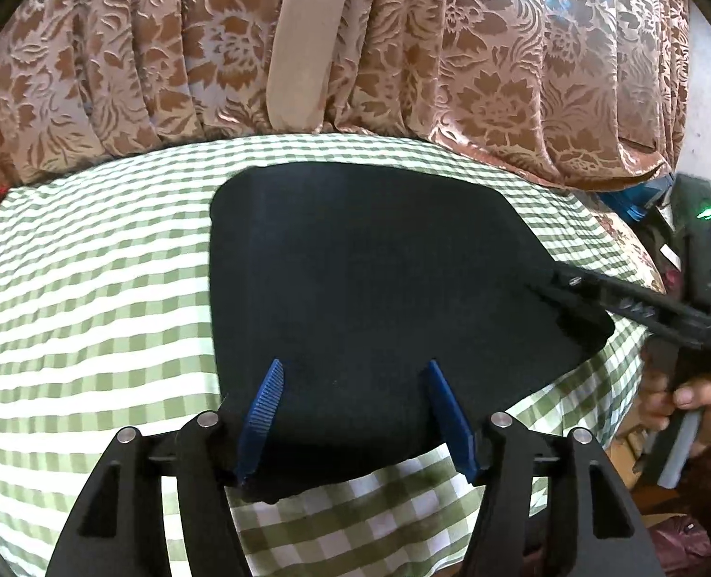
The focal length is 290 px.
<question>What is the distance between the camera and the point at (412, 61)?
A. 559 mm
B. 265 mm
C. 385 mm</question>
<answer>C</answer>
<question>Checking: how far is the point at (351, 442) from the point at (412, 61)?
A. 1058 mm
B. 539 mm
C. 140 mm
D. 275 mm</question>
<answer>B</answer>
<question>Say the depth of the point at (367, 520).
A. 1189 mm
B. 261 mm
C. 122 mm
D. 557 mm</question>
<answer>C</answer>
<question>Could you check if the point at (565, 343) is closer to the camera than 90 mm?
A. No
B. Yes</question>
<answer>A</answer>
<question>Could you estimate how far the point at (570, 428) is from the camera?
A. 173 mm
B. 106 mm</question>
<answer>A</answer>
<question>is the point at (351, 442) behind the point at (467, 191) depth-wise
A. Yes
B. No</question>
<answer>B</answer>
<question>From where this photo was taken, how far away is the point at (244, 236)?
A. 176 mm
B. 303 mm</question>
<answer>A</answer>
